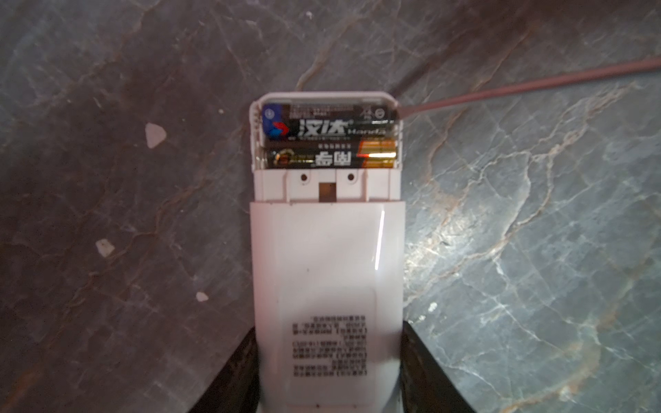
[request] how far should the hand go to the side and up or down to be in front of the battery located at (313, 122)
[A] 0.4 centimetres left, 7.6 centimetres up
[B] 0.4 centimetres left, 7.6 centimetres down
[reply] [A]
[request] How far must I push the gripper forward so the fingertips line up with the battery located at (313, 122)?
[reply] 2.1 centimetres
